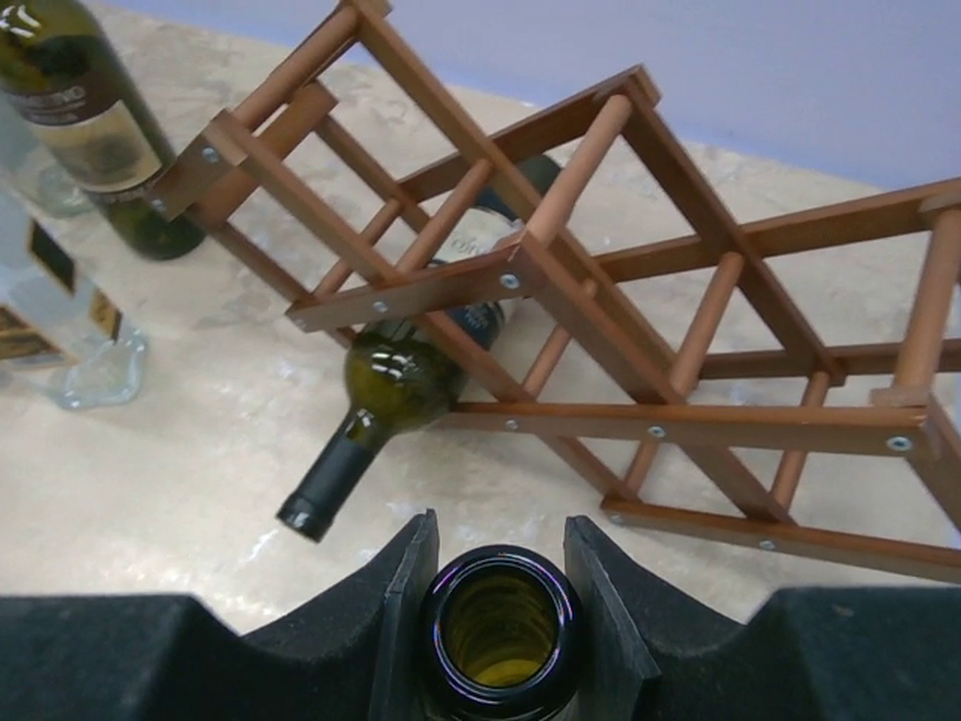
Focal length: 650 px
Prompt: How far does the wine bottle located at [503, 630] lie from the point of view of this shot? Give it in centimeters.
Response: Estimated at 12.0 centimeters.

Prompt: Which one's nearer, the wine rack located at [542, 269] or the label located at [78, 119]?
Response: The wine rack is nearer the lens.

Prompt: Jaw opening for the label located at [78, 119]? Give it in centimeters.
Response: My estimate is 5.9 centimeters.

